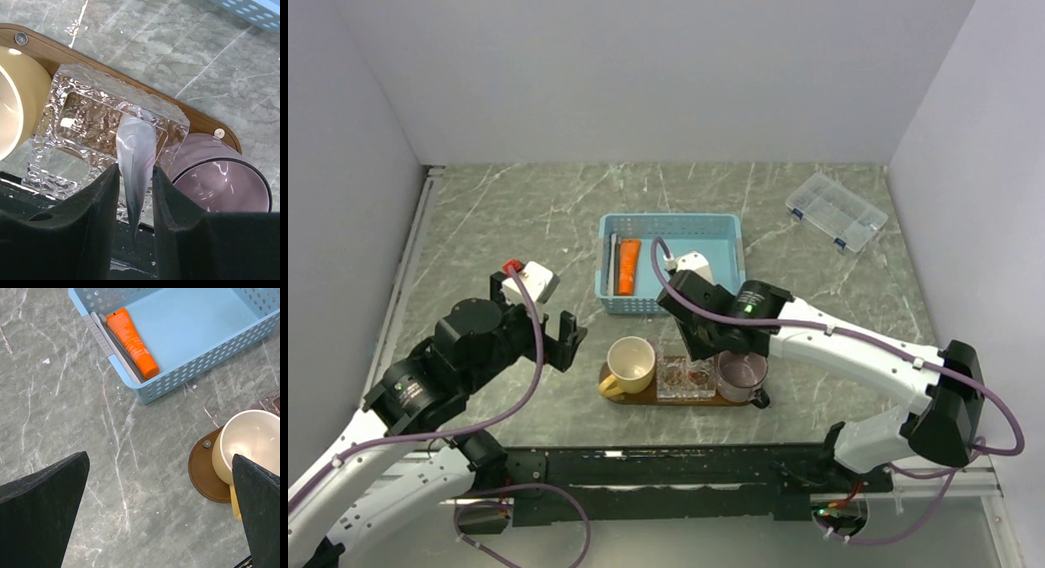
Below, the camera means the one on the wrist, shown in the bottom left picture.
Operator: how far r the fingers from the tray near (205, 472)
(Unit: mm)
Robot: roughly 215 mm
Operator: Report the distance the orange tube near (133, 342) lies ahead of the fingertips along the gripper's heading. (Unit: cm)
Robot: roughly 29.3 cm
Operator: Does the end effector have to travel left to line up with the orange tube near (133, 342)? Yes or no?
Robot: yes
